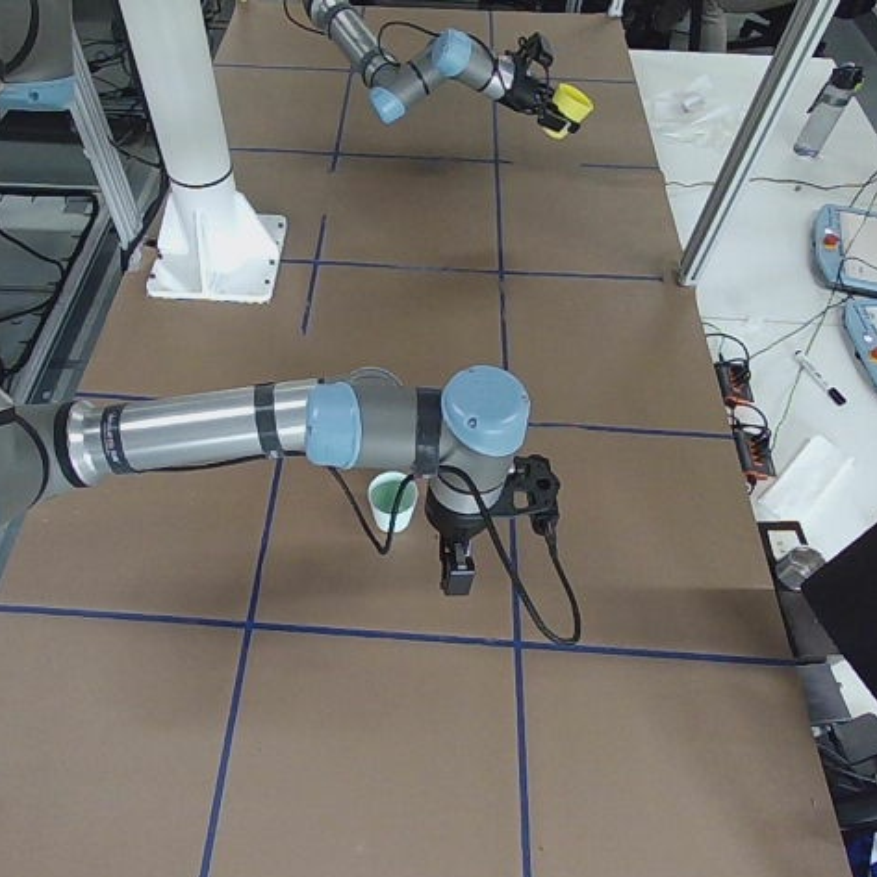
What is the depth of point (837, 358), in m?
1.462
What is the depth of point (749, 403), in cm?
138.0
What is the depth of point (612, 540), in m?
1.104
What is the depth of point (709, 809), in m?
0.883
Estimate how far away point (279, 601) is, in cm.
104.4
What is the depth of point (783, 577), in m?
1.078
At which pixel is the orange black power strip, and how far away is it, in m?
(748, 429), 1.295 m
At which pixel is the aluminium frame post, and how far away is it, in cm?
(805, 28), 101.5 cm
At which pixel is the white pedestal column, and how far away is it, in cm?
(210, 241), 136.9 cm
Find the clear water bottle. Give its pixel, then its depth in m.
(848, 76), 1.740 m
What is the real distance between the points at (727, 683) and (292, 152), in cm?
147.0
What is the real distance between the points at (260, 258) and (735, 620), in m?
1.110
